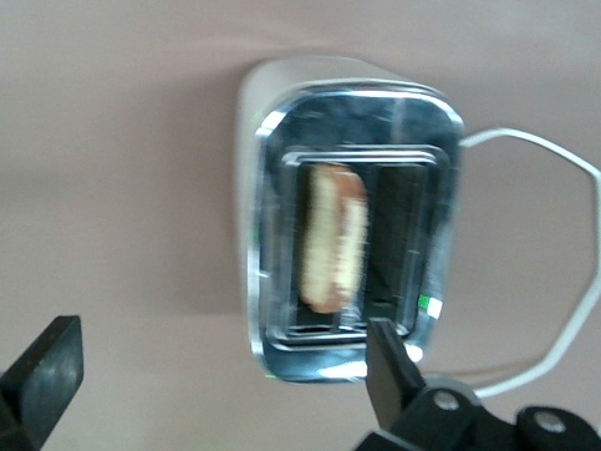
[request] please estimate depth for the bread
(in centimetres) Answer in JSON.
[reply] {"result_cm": 33}
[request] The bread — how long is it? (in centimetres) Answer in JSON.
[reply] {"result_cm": 11}
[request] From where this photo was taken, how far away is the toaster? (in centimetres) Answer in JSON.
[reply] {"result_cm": 32}
